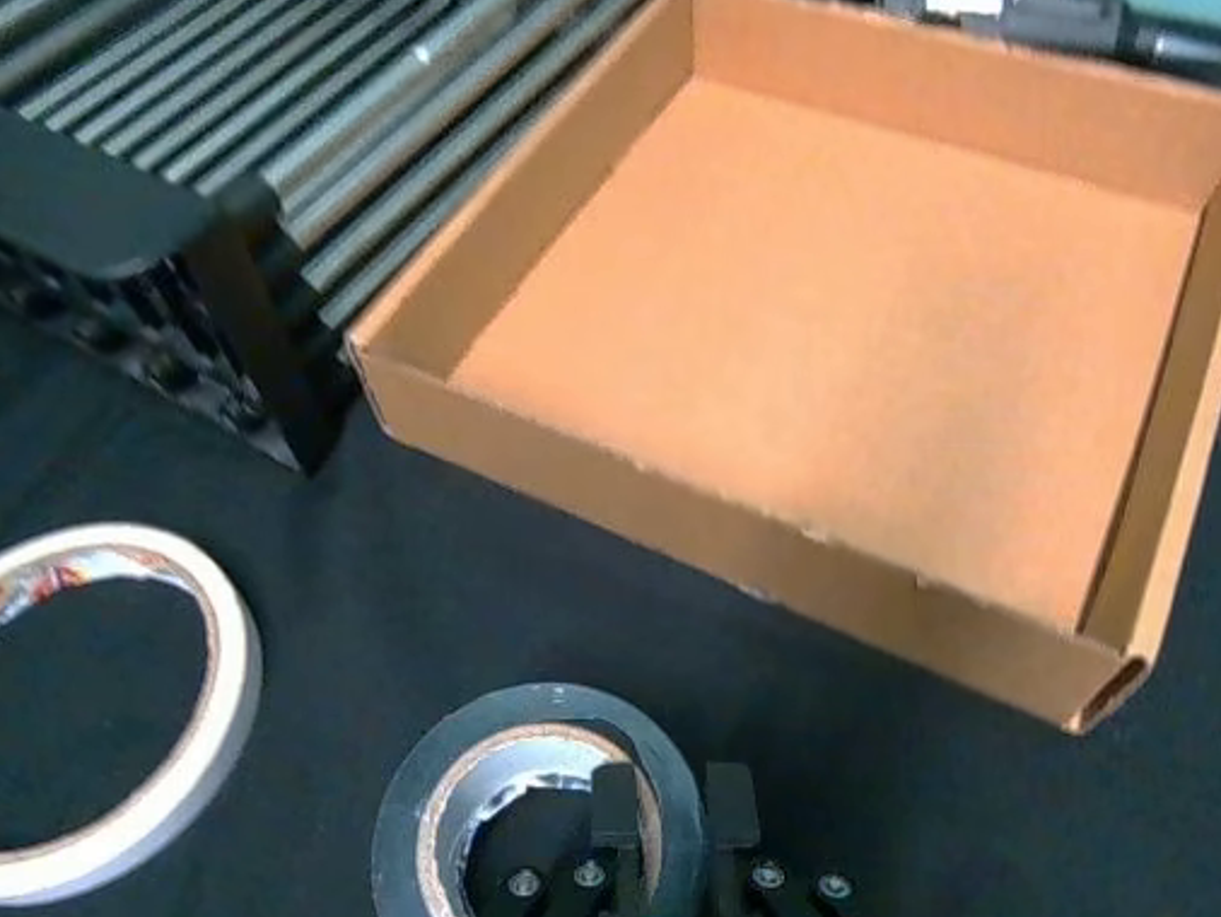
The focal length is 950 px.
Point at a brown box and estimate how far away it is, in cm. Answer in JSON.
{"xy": [843, 302], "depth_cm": 29.4}
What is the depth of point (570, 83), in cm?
30.8
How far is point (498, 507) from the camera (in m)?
0.26
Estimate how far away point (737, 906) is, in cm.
15.5
